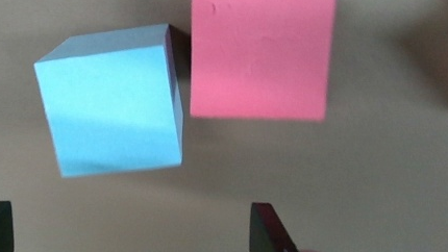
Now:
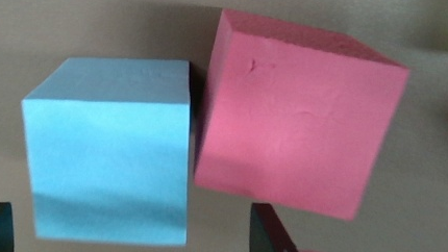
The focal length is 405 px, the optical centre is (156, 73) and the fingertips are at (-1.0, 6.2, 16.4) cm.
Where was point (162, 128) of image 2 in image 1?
[146, 68]
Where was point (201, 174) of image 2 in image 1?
[193, 104]
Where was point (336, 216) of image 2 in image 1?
[308, 117]
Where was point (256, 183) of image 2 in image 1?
[238, 103]
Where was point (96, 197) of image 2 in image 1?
[101, 133]
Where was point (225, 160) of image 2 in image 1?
[210, 89]
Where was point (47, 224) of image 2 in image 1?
[68, 164]
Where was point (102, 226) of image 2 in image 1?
[109, 158]
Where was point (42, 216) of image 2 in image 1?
[63, 158]
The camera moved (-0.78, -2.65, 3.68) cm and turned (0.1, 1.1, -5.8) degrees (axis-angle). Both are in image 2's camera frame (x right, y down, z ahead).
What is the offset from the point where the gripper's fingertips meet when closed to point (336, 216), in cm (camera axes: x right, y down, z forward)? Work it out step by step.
Same point in image 1: (308, 117)
Lens distortion: small
Without the rotation = (308, 117) rotated by (-0.1, -1.1, 5.8) degrees = (294, 132)
Shift in y = 132 - 216 = -84 px
Pixels from centre = 132 - 73 = 59 px
Depth = (focal length · move down - pixels from centre · move ahead) / shift = (405 · (-2.65) - 59 · 3.68) / (-84) = (-1073.25 - 217.12) / (-84) = -1290.37 / (-84) = 15.4 cm
Right of the camera = (x - centre x) · depth / focal length = (336 - 156) · 15.4 / 405 = 6.8 cm
Down from the camera = (y - centre y) · depth / focal length = (216 - 73) · 15.4 / 405 = 5.4 cm
Offset = (right, down, depth) - fingertips = (6.8, 5.4, 15.4) - (-1.0, 6.2, 16.4) = (7.8, -0.8, -1.0) cm
Between the fingers? no
